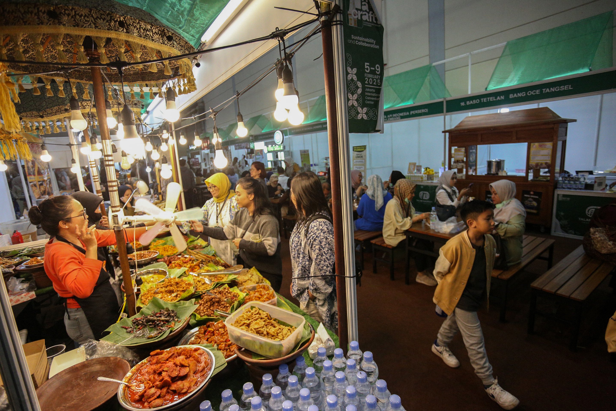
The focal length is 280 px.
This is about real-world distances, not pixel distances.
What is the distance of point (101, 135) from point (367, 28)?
1791 mm

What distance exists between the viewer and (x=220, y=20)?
348 cm

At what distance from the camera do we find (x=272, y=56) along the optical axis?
1546 cm

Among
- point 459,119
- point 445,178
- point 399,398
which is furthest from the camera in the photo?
point 459,119

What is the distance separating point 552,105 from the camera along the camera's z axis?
8.91m

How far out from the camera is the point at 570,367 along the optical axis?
299 cm

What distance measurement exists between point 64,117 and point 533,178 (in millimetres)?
9967

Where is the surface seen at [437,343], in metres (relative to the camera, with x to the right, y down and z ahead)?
(1.48, 1.58, 3.26)

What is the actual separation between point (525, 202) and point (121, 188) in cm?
1031

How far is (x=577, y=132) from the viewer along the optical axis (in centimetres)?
830

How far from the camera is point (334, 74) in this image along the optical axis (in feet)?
5.08

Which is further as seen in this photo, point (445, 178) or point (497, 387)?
point (445, 178)

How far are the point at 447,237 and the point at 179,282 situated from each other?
3718 millimetres

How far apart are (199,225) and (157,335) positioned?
5.78 ft

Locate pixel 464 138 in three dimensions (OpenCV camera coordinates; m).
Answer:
(4.69, -2.01, 8.56)

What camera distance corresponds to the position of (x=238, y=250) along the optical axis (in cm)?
367

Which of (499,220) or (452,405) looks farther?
(499,220)

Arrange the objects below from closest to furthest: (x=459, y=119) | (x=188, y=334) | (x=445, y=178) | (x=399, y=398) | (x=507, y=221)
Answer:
(x=399, y=398)
(x=188, y=334)
(x=507, y=221)
(x=445, y=178)
(x=459, y=119)

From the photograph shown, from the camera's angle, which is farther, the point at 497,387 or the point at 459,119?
the point at 459,119

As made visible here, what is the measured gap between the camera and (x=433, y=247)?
5.43m

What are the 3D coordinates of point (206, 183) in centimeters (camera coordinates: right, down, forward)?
(-142, -31, 399)

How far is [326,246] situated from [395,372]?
1.82 m

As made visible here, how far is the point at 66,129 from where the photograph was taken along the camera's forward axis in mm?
6457
